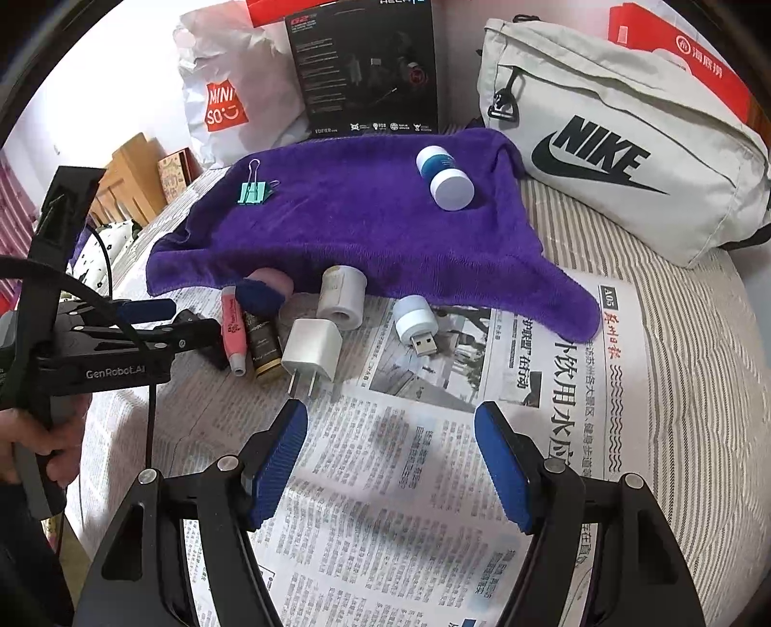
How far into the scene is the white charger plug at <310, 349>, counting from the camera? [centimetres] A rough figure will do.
15 cm

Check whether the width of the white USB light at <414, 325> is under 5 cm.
yes

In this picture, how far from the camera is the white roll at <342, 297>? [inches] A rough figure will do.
7 in

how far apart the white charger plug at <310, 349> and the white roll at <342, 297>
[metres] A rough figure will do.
0.04 m

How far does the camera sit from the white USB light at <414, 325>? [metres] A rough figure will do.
0.16 m

